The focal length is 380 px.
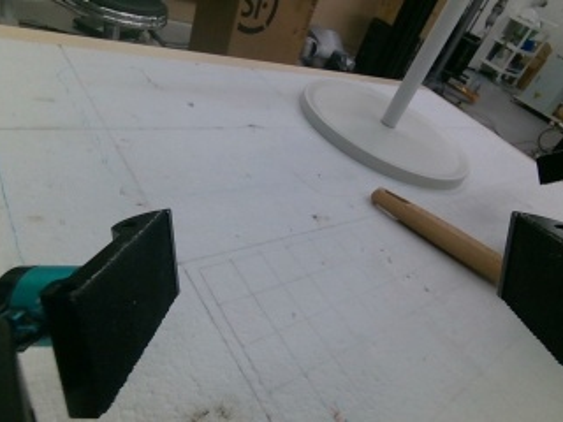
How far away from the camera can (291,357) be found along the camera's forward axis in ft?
0.59

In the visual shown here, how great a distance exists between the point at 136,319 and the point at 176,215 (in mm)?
156

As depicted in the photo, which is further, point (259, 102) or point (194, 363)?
point (259, 102)

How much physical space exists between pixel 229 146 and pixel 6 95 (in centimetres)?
15.0

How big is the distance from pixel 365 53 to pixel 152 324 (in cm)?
315.6

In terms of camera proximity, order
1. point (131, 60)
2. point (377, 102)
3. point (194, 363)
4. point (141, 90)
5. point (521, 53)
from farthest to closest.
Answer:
point (521, 53) > point (377, 102) > point (131, 60) > point (141, 90) > point (194, 363)

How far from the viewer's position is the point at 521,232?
0.273 feet

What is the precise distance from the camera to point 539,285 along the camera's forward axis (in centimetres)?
7.8

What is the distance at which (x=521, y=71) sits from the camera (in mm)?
3886

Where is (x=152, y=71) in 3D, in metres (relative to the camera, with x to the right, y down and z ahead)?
(-0.120, -0.131, 0.363)

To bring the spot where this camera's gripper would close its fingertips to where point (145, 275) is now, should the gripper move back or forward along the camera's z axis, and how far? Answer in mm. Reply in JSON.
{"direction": "back", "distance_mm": 34}

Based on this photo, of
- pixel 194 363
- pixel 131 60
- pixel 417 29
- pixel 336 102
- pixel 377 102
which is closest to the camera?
pixel 194 363

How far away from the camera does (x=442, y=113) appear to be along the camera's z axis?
2.033ft

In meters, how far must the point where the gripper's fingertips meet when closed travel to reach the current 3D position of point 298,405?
0.09

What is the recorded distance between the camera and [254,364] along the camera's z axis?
0.561 ft

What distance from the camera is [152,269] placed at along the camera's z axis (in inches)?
3.22

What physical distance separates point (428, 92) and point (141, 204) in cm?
63.9

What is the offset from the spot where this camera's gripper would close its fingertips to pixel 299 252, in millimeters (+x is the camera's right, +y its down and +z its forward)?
(-4, 18, 126)

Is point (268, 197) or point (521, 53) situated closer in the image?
point (268, 197)

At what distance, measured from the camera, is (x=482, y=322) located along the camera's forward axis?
0.24 meters

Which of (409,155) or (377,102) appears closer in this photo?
(409,155)

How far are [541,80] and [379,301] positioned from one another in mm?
4532

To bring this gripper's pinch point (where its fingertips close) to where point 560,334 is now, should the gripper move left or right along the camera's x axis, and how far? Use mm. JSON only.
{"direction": "right", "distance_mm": 40}

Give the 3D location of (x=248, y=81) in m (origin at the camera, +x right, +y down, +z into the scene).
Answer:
(-0.035, -0.143, 0.423)

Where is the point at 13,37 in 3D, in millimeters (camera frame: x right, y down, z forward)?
(-218, -141, 320)

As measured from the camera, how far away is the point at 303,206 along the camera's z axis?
0.909 ft
